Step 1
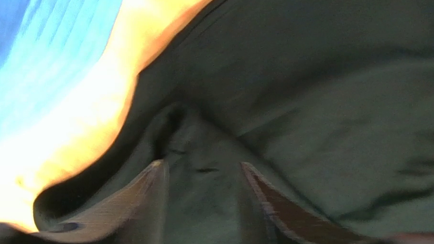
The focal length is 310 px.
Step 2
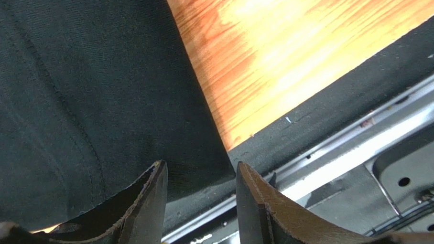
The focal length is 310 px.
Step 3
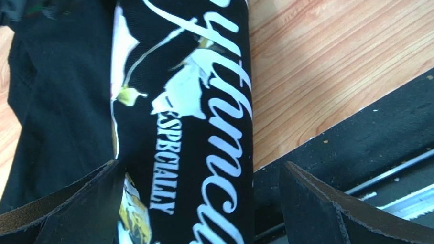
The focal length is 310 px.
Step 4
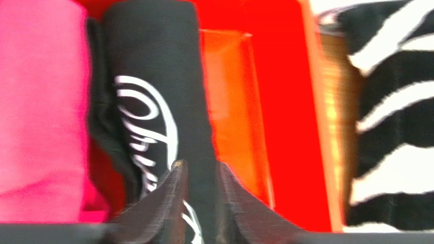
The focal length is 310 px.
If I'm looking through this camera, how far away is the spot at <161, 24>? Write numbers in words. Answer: twenty-three centimetres
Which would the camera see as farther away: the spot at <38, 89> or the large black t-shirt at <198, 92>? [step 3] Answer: the spot at <38, 89>
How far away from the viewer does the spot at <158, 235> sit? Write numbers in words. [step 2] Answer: eleven centimetres
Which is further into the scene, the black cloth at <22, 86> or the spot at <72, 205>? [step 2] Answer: the spot at <72, 205>
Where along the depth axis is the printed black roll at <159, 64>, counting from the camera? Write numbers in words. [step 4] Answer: twenty-two centimetres
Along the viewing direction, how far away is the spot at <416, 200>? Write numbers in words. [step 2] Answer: seventeen centimetres
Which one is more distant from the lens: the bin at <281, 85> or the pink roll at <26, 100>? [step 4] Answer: the bin
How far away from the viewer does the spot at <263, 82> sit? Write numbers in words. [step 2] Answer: fifteen centimetres
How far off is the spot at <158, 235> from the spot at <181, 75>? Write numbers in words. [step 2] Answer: seven centimetres
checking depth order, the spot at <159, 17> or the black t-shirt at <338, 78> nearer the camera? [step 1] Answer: the spot at <159, 17>
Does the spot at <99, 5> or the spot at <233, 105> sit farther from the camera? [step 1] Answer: the spot at <233, 105>
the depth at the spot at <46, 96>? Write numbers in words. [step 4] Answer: nineteen centimetres
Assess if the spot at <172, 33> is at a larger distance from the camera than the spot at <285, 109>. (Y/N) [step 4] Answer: N
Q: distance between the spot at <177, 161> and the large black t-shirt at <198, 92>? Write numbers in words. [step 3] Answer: three centimetres
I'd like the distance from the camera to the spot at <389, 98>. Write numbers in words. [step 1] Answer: twenty-six centimetres
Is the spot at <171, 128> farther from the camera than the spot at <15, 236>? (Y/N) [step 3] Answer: Y
